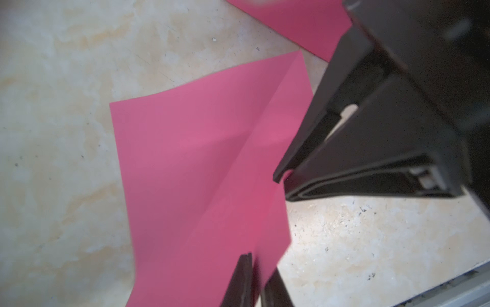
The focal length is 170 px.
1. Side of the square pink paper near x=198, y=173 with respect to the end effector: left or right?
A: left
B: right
A
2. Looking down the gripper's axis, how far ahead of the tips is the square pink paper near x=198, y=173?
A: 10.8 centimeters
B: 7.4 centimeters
B
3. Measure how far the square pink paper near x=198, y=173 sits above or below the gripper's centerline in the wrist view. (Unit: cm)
0.5 centimeters up.
